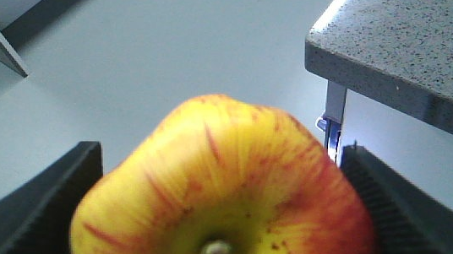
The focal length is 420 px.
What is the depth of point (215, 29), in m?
1.561
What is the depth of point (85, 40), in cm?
161.9
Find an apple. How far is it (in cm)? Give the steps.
Position in the image: (225, 197)
Opposite edges: (90, 189), (353, 189)
Size in the image = 353 - 90 = 263 px
Real size ≈ 5.7 cm
Depth = focal length · real size / size in the image = 420 · 5.7 / 263 = 9.1 cm
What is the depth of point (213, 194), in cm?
8.4
